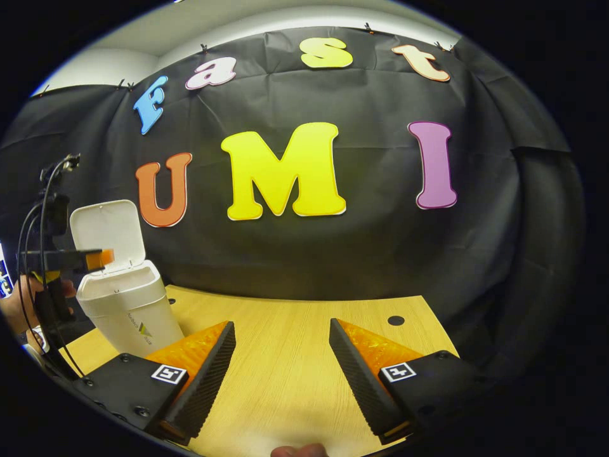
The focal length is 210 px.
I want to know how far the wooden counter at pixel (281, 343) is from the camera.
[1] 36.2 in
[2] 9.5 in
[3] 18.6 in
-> 3
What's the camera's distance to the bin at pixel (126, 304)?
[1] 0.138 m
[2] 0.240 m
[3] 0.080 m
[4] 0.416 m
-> 2
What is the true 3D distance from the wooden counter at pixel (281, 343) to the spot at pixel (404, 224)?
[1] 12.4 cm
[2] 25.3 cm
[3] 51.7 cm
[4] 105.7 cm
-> 3
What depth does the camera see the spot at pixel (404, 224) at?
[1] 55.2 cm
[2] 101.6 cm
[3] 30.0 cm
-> 1
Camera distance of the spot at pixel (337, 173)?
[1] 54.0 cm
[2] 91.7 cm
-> 1
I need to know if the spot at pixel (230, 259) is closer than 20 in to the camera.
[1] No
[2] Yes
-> 1
